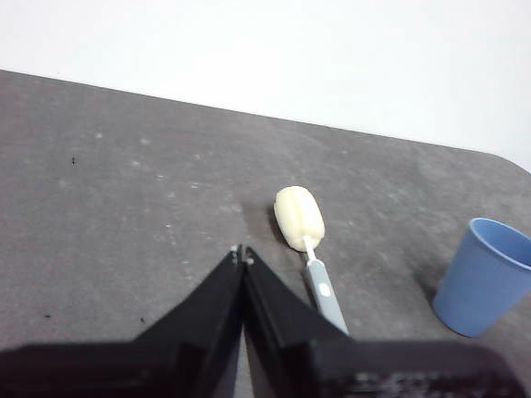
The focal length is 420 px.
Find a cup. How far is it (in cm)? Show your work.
Location: (485, 276)
Opposite edges: (461, 334), (513, 228)
Size in the image = √((513 − 461)² + (334 − 228)²) = 118 px
Actual size ≈ 12.7 cm
Depth = focal length × actual size ÷ size in the image = 420 × 12.7 ÷ 118 = 45.2 cm
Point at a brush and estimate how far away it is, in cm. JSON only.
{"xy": [302, 222], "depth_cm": 48.0}
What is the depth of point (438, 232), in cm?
64.6
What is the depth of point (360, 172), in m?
0.764
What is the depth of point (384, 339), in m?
0.412
